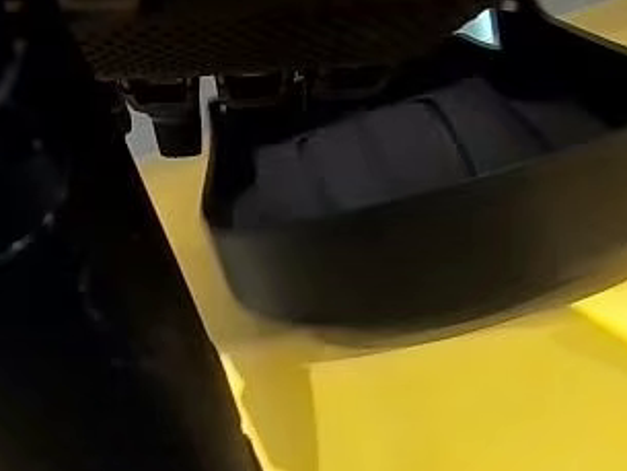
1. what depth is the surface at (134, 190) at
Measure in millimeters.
64 millimeters
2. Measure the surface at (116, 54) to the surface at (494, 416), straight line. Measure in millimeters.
111 millimeters
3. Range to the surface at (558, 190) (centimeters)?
16.8 centimeters
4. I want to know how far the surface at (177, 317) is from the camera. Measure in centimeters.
6.8 centimeters
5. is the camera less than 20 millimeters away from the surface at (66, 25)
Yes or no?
No
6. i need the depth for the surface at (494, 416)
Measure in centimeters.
14.0 centimeters
